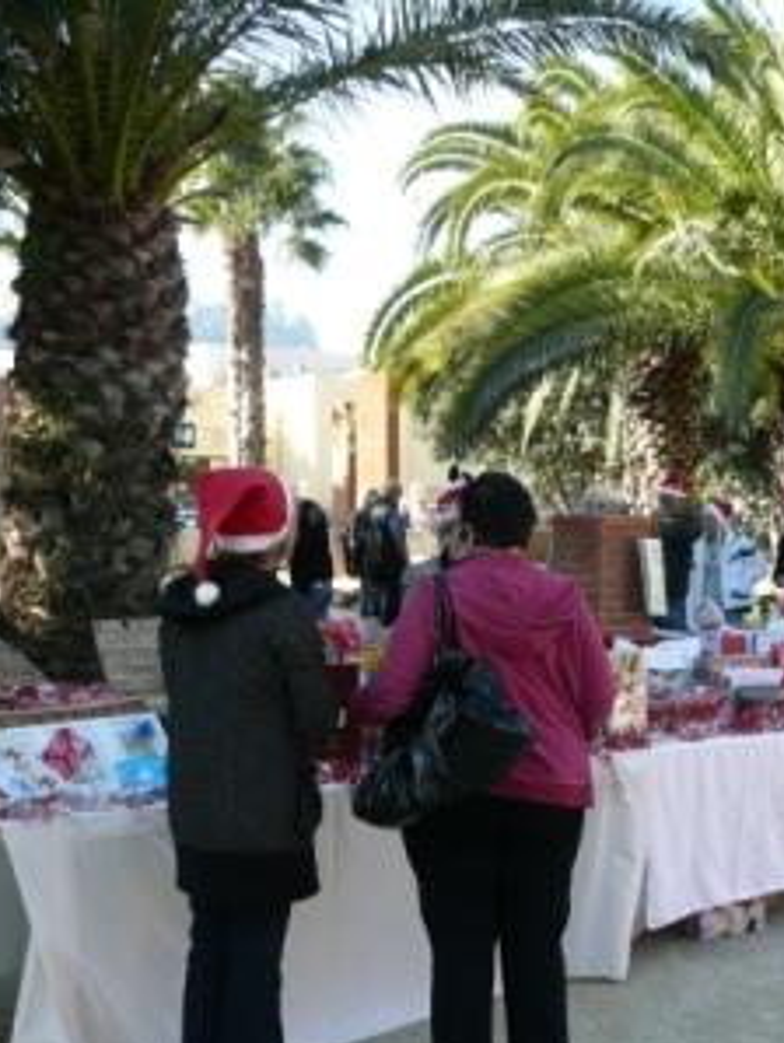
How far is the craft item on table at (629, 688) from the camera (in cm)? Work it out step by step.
Edges: (629, 640), (627, 736)
Physical size ≈ 35.1 cm
Size in the image = √((629 - 627)² + (736 - 640)²) = 96 px
Focal length ≈ 1720 px
Depth = focal length × physical size / size in the image = 1720 × 35.1 / 96 = 628.9 cm
